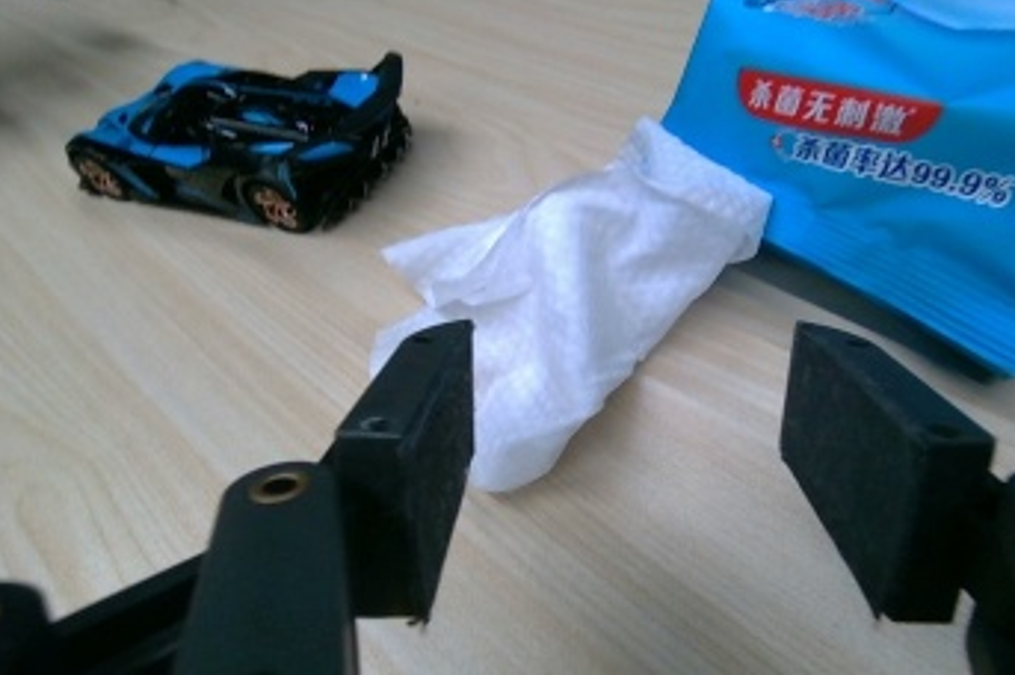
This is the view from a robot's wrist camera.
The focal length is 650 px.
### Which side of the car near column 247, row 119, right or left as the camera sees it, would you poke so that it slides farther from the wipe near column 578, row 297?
right

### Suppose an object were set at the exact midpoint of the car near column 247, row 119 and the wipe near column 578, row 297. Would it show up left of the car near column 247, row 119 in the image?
no

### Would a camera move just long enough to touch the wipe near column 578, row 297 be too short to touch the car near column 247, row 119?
yes

